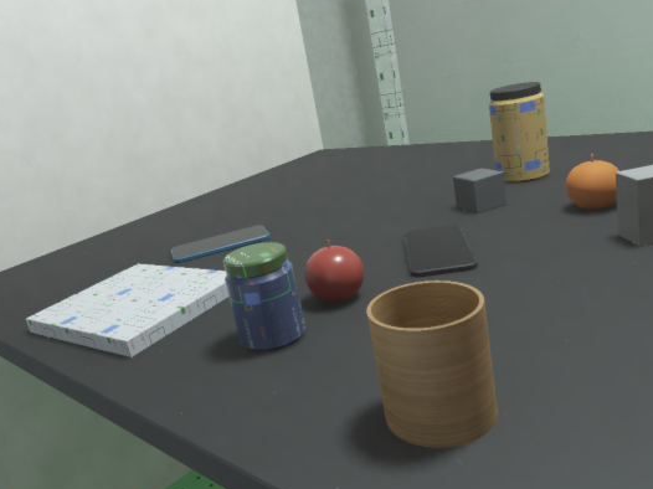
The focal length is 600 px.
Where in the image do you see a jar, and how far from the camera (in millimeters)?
[263, 297], 570 millimeters

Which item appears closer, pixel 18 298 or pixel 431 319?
pixel 431 319

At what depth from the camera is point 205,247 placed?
3.133ft

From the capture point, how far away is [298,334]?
1.963 feet

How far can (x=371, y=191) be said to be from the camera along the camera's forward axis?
1.13m

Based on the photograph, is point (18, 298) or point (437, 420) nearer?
point (437, 420)

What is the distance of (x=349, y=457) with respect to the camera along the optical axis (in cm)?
42.3

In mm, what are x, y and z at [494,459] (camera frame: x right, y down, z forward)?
(107, 138, 399)

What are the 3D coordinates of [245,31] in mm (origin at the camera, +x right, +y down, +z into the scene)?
(-202, -527, 1485)

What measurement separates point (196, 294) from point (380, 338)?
1.196 feet

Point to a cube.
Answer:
(479,190)

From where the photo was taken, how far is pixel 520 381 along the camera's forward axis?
0.48m

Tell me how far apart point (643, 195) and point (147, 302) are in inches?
22.29

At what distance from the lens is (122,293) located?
0.78m

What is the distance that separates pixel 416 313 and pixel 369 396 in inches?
3.15

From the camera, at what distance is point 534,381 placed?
474mm

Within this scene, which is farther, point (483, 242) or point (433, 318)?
point (483, 242)

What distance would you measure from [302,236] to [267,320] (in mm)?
378

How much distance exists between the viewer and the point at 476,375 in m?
0.41
